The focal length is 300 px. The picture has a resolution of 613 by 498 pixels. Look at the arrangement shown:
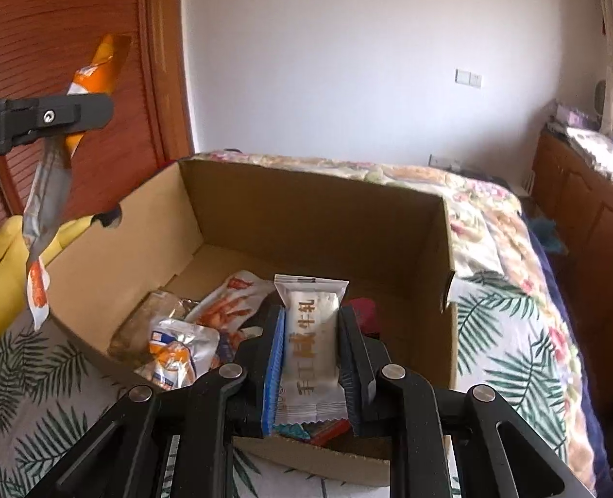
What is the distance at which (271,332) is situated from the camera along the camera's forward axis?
0.325 ft

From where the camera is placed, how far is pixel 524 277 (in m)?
0.70

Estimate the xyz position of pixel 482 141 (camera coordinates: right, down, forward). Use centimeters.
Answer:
(115.3, -69.4, 162.7)

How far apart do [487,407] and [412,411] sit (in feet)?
0.07

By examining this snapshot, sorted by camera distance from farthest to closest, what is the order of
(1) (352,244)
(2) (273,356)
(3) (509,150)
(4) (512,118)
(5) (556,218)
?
(3) (509,150) → (4) (512,118) → (5) (556,218) → (1) (352,244) → (2) (273,356)

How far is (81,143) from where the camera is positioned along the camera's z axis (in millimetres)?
730

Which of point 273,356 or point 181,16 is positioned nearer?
point 273,356

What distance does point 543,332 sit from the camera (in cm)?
26.5

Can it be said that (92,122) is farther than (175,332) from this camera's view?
No

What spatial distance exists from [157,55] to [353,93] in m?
1.21

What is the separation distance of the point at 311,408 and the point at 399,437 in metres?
0.05

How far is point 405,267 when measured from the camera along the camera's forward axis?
0.32 metres

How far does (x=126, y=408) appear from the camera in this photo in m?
0.06

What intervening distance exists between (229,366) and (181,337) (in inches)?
7.58

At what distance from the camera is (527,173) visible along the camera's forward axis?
63.90 inches

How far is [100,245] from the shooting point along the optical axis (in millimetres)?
239

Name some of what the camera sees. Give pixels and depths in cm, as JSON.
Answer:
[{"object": "pouch", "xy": [60, 187], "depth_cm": 10.5}, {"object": "white packet", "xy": [313, 343], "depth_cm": 10.9}]

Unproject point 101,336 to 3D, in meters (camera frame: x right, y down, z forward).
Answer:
(-0.208, 0.091, 0.242)
